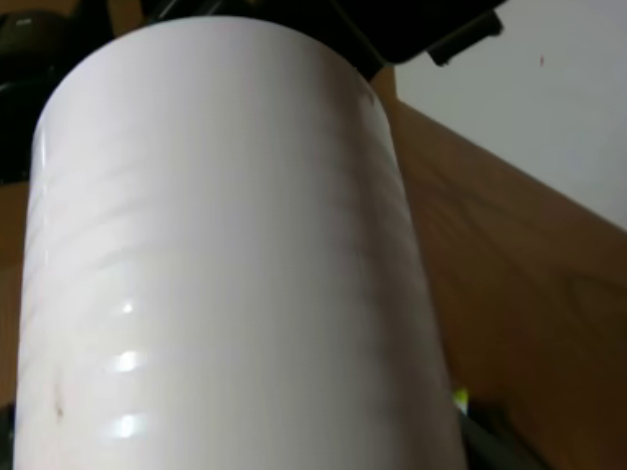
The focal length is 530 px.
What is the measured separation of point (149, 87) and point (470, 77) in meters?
0.811

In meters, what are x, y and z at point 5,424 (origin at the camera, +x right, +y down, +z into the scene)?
(-0.362, 0.224, 0.577)

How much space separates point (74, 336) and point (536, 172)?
0.790 meters

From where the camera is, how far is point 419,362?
0.078 m

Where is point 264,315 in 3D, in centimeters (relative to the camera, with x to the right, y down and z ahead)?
(-0.6, 1.0, 6.8)

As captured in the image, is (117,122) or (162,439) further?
(117,122)

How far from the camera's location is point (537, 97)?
0.719m

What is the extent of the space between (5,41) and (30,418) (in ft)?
0.610

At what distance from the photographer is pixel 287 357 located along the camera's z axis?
6.6 centimetres

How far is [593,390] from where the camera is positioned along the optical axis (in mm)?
520

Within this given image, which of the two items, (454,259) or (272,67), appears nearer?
(272,67)

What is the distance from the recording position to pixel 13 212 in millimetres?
844

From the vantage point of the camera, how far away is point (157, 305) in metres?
0.067

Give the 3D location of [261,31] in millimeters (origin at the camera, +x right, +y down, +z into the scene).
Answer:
(-9, -34, 91)

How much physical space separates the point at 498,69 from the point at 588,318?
1.190ft

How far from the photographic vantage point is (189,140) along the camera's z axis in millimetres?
78

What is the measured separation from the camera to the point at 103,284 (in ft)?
0.229

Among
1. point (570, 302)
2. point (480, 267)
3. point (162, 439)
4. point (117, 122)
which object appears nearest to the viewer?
point (162, 439)

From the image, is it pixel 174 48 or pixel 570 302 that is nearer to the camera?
pixel 174 48

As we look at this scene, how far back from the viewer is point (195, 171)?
76 millimetres

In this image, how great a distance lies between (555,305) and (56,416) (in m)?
0.616

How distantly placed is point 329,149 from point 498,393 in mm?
509

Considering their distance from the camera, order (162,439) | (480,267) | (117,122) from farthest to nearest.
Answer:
(480,267) → (117,122) → (162,439)
